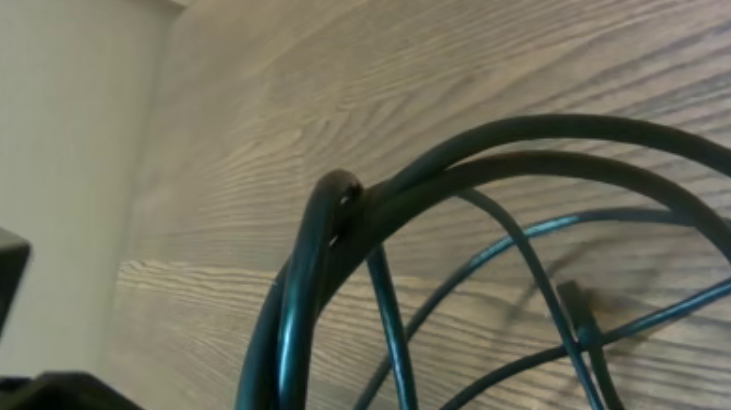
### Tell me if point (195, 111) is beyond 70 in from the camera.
No.

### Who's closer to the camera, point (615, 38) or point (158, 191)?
Point (615, 38).

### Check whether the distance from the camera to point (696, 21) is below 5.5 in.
No.

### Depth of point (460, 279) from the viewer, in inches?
About 12.9 in.

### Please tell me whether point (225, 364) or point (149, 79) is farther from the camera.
Point (149, 79).

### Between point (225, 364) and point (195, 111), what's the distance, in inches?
About 13.8 in.

